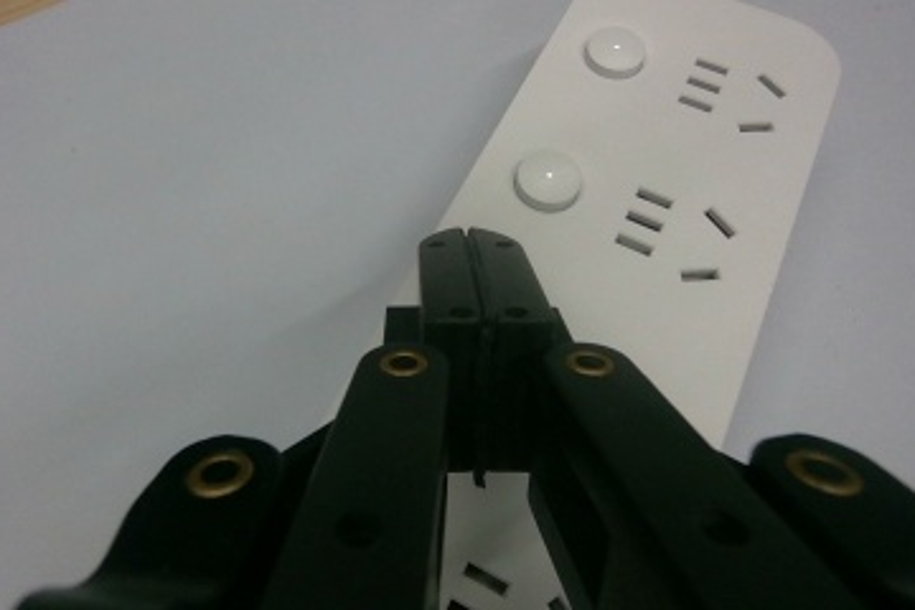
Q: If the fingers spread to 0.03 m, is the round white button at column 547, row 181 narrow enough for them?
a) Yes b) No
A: a
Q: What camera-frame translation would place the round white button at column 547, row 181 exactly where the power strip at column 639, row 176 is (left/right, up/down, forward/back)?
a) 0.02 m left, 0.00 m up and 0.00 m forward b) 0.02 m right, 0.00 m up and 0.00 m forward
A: b
